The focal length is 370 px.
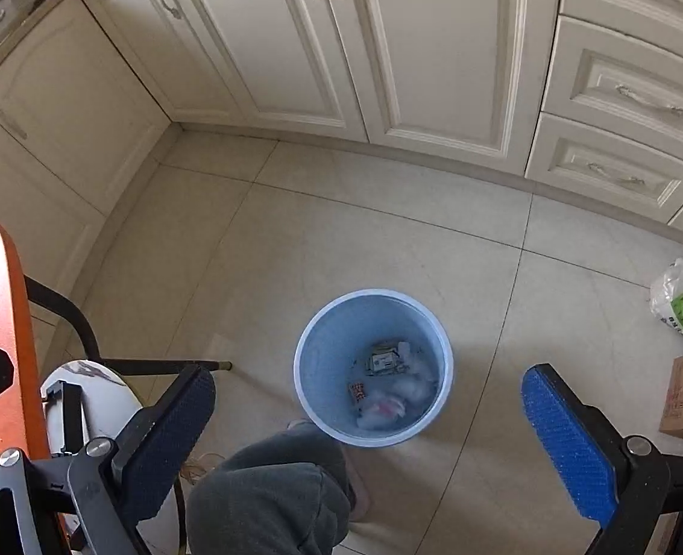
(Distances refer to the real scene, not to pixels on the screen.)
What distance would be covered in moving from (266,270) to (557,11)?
850 mm

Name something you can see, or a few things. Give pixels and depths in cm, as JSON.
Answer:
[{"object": "smooth blue plastic bin", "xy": [374, 321], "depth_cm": 68.1}]

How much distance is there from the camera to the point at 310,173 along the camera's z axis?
101.6 centimetres

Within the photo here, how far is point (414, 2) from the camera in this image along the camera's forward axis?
0.478 metres

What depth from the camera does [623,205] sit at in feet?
2.199

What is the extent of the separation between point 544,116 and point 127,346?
3.997ft

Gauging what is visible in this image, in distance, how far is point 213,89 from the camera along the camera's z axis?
3.049ft

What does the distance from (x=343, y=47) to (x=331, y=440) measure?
2.462 feet

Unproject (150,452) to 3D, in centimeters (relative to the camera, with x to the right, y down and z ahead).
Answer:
(-4.6, 4.2, 7.3)

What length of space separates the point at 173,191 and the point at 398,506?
1131mm

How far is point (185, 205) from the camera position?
3.620 feet

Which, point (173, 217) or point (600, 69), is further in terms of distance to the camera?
point (173, 217)

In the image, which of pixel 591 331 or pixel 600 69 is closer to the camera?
pixel 600 69

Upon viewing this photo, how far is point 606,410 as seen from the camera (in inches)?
24.34

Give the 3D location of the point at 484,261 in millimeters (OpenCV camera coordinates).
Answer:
(328, -34, 808)

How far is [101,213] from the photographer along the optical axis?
1.050 meters

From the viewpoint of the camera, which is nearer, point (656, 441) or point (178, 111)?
point (656, 441)

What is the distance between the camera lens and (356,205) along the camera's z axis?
3.091 ft
